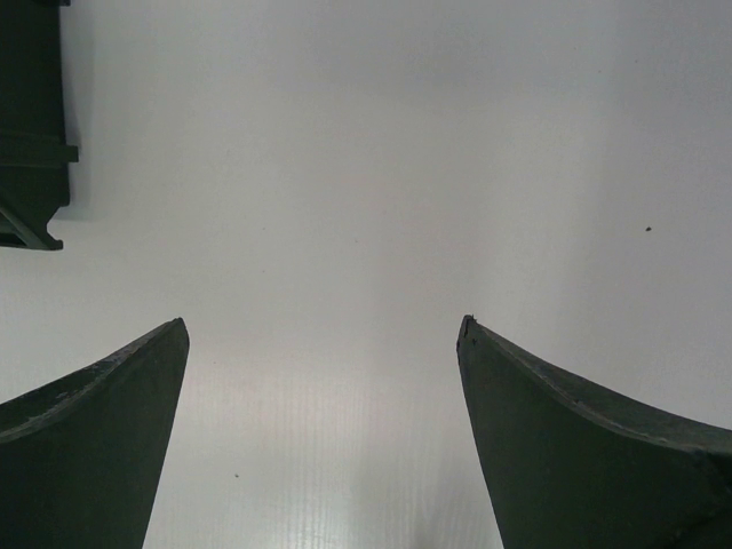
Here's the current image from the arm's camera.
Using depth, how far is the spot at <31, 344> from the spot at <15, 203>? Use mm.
124 mm
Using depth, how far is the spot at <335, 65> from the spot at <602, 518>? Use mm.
256 mm
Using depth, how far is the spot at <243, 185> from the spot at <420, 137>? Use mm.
106 mm
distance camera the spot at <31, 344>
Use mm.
316 mm
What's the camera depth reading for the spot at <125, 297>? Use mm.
306 mm
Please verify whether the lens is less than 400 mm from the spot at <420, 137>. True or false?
True
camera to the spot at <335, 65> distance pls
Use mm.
274 mm
